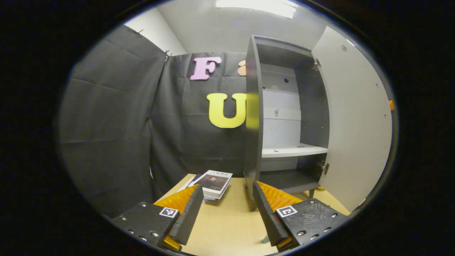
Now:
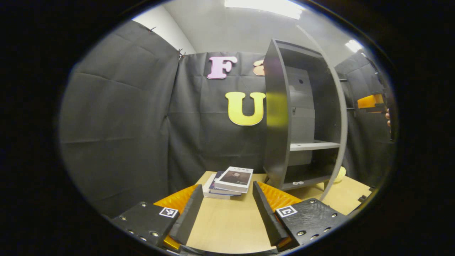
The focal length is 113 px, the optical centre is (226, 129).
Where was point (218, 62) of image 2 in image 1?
[202, 63]
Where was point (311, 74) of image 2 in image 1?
[298, 73]
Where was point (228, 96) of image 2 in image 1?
[209, 98]
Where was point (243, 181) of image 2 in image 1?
[217, 186]
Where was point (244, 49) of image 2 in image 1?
[232, 49]
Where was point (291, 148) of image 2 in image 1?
[263, 154]
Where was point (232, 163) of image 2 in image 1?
[213, 166]
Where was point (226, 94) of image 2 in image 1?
[208, 96]
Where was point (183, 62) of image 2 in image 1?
[168, 64]
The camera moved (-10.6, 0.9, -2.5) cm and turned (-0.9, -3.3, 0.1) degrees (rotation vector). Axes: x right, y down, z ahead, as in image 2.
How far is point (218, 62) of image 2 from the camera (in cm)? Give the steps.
In image 1: (202, 63)
Lens distortion: too large to triangulate
Depth by eye ≈ 101.2 cm
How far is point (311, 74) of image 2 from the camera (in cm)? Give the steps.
In image 1: (298, 73)
Lens distortion: too large to triangulate
Depth by eye ≈ 61.6 cm
